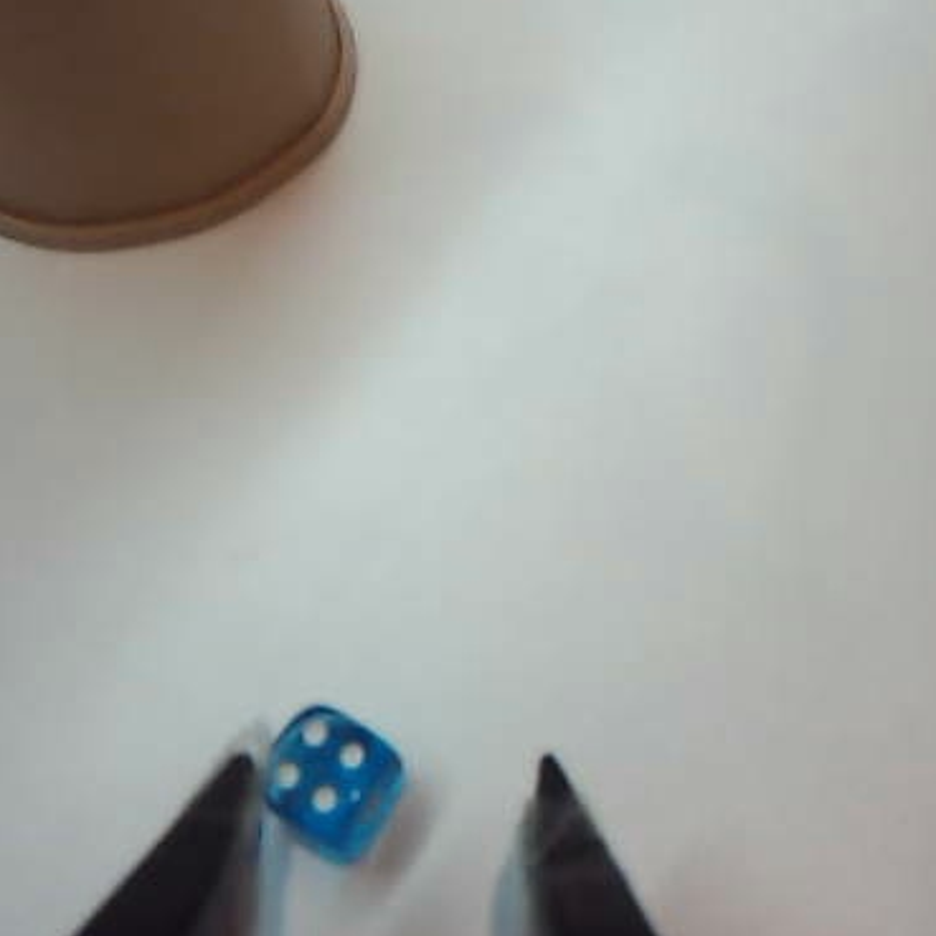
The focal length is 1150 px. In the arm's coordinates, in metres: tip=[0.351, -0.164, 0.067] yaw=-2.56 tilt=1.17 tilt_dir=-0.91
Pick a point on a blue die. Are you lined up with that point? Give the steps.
Blue die: pixel (333, 769)
Going straight down, the gripper lands at: (473, 898)
Gap right in the image ≈ -0.013 m
Gap up in the image ≈ 0.010 m
Image right, in the arm's axes = (cos(yaw), sin(yaw)) = (cos(-2.56), sin(-2.56)) = (-0.836, -0.549)
Image up, in the arm's axes = (-sin(yaw), cos(yaw)) = (0.549, -0.836)
Move = gap right × image right + gap up × image up = -0.013 × (-0.836, -0.549) + 0.010 × (0.549, -0.836) = (0.016, -0.001) m
New position = tip + move = (0.351, -0.164) + (0.016, -0.001) = (0.367, -0.165) m
Length of the move = √(0.016² + (-0.001)²) = 0.016 m
Lined up (within 0.02 m)? 0.016 < 0.02, so yes
